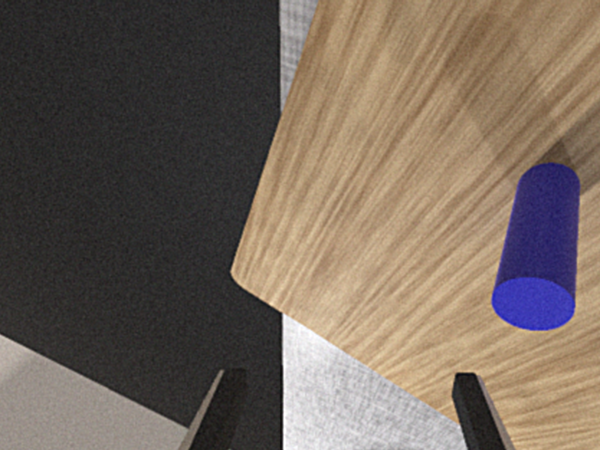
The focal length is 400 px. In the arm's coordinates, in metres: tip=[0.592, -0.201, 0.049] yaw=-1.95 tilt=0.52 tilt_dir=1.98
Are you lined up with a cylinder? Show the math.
Cylinder: at (540, 250)
Where the gripper would land: (434, 198)
Error right in the image ≈ 0.054 m
Error up in the image ≈ 0.038 m (measured parallel to the ground, though from here the point appears below the landing spot)
Image right, in the arm's axes = (cos(yaw), sin(yaw)) = (cos(-1.95), sin(-1.95)) = (-0.370, -0.929)
Image up, in the arm's axes = (-sin(yaw), cos(yaw)) = (0.929, -0.370)
Move = error right × image right + error up × image up = 0.054 × (-0.370, -0.929) + 0.038 × (0.929, -0.370) = (0.015, -0.064) m
Target = tip + move = (0.592, -0.201) + (0.015, -0.064) = (0.607, -0.265) m
Distance to move = √(0.015² + (-0.064)²) = 0.066 m
Lined up (within 0.02 m)? 0.066 ≥ 0.02, so no
